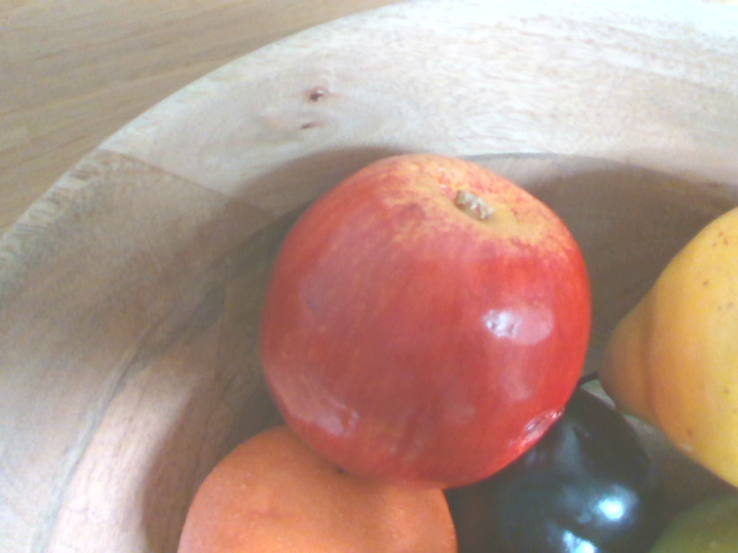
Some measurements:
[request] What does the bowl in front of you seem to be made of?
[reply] Wood
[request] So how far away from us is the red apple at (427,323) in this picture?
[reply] 5.4 in
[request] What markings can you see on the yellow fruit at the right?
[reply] It has small dark specks scattered over its yellow skin.
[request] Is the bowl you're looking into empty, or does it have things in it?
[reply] It has things in it
